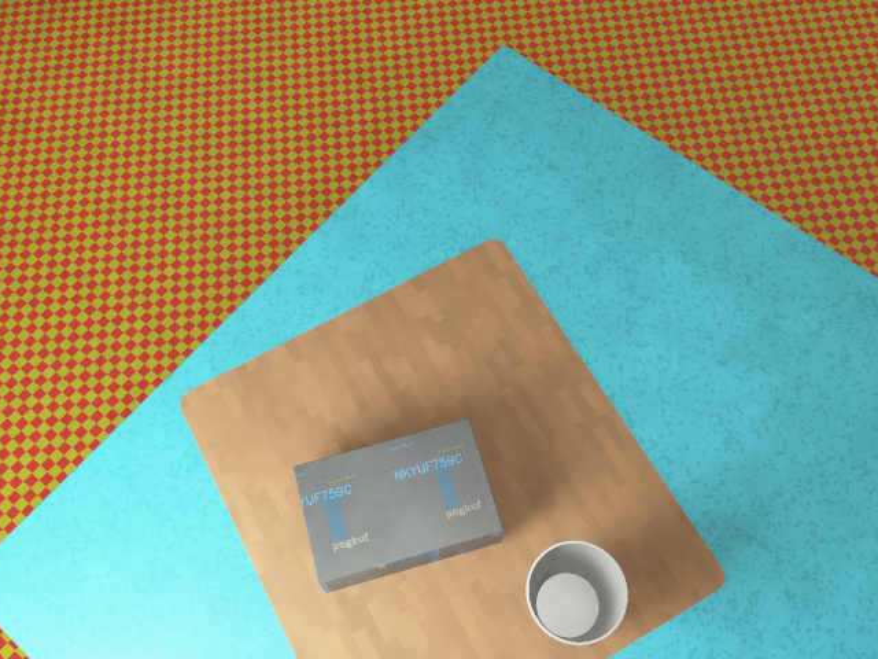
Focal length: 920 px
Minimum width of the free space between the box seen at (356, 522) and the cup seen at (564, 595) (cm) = 5.1
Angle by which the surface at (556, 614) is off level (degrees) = 0
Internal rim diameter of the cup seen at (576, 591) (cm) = 9.4
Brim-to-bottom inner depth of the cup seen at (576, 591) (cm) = 9.3
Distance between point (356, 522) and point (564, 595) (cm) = 23.7
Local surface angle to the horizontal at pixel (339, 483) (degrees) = 0
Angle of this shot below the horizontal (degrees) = 66
